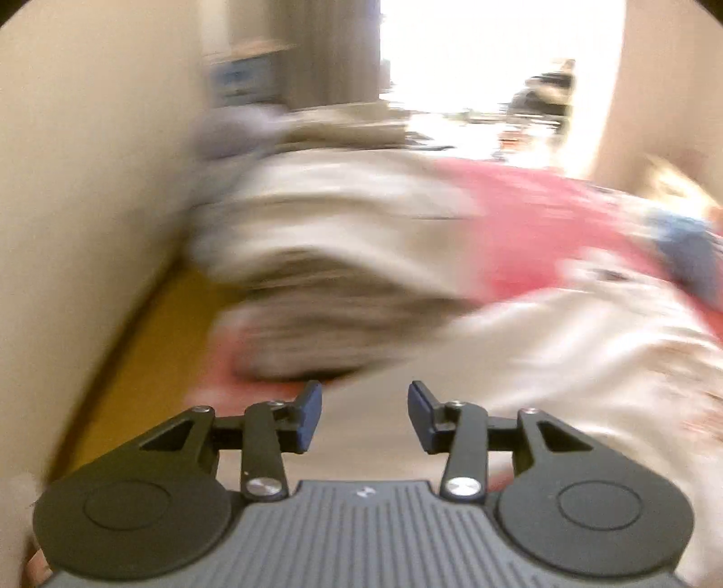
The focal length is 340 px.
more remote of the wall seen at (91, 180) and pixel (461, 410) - the wall seen at (91, 180)
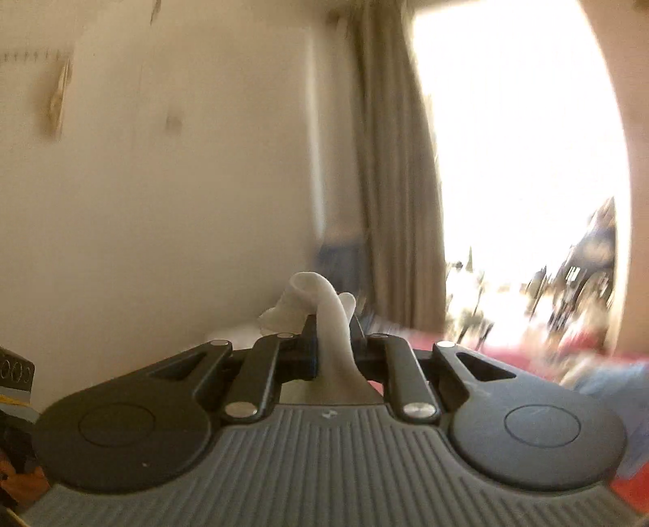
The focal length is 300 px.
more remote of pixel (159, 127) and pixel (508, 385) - pixel (159, 127)
